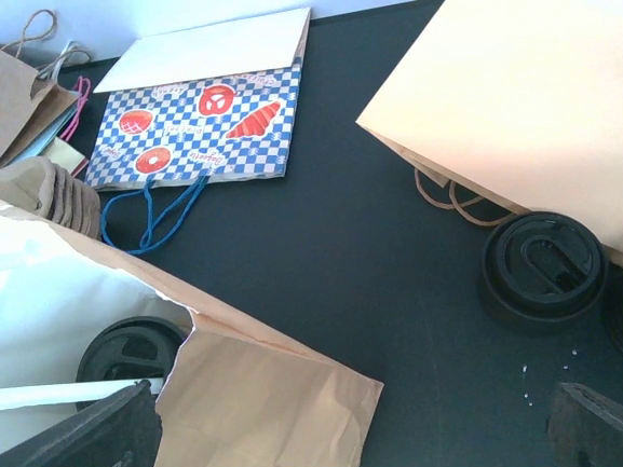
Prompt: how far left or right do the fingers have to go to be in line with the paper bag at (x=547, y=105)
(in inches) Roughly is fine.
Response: 7 inches right

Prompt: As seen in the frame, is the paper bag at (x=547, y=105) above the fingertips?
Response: yes

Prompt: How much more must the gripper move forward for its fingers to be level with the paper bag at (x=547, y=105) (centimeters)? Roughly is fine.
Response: 32 centimeters

